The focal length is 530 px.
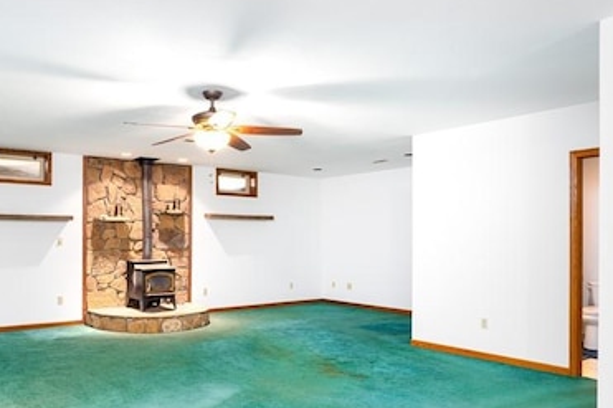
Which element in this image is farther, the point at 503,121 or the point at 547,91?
the point at 503,121

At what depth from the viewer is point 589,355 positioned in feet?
19.5

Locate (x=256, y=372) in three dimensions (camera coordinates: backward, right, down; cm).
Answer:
(-476, -46, 156)

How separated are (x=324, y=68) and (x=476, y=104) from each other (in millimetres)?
1796

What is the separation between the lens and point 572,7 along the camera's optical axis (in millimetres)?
3031

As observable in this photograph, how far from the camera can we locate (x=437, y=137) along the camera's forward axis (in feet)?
20.2

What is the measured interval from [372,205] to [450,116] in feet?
13.3

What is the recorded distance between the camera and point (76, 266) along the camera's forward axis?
23.8ft

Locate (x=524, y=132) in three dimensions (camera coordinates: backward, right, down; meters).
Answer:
(-5.46, 2.09, -0.67)

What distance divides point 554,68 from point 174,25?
2677 millimetres

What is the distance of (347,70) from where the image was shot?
3912mm

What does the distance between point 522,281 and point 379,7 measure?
3.50 meters

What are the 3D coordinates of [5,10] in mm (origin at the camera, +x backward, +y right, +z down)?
(-2742, -1596, -1022)

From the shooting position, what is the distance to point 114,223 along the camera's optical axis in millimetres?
7631

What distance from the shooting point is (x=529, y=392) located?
14.3 ft

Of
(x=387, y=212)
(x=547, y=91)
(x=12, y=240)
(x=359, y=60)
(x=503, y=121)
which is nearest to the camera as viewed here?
(x=359, y=60)

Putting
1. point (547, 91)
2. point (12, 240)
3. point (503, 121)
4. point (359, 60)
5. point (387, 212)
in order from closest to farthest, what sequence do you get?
point (359, 60)
point (547, 91)
point (503, 121)
point (12, 240)
point (387, 212)

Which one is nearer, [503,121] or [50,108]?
[50,108]

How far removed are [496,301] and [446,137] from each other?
72.0 inches

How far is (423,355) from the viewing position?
5613 mm

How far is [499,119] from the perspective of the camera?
18.4 feet

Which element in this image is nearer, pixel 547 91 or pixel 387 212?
pixel 547 91

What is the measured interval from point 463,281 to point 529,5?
11.2ft
